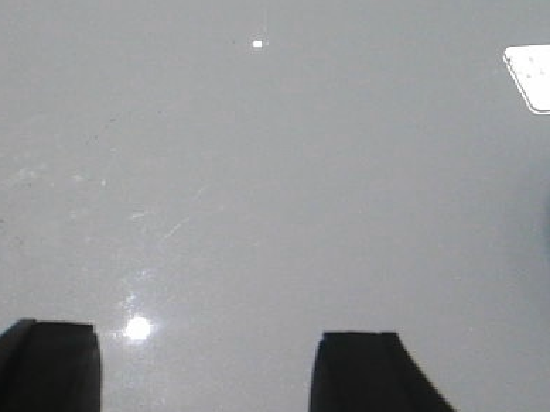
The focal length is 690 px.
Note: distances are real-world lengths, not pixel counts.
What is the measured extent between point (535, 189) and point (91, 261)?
0.841ft

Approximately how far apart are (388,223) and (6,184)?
0.725 ft

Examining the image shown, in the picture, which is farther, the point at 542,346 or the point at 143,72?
the point at 143,72

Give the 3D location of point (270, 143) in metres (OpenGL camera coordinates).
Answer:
(-0.003, 0.039, -0.432)

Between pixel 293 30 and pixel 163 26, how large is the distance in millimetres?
95

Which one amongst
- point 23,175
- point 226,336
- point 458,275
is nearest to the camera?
point 226,336

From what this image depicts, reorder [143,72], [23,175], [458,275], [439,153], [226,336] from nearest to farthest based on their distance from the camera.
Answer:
[226,336], [458,275], [23,175], [439,153], [143,72]

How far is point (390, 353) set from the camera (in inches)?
4.28

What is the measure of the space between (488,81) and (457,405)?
0.24 metres

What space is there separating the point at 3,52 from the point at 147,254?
21.2cm

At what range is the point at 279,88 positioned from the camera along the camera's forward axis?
467mm

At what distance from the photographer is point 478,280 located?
372mm

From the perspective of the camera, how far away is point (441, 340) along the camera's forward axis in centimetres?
34.7

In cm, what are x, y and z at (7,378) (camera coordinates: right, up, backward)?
(-3.7, -2.4, -9.4)

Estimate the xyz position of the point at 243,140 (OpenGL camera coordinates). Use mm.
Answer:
(-19, 41, -432)

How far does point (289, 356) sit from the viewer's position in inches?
13.18

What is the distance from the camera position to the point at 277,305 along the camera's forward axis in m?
0.35

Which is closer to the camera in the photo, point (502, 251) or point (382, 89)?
point (502, 251)

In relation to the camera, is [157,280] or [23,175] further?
[23,175]

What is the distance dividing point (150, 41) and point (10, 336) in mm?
417

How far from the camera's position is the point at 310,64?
1.595ft

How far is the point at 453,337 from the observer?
34.8 centimetres

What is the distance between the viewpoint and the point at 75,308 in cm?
34.4
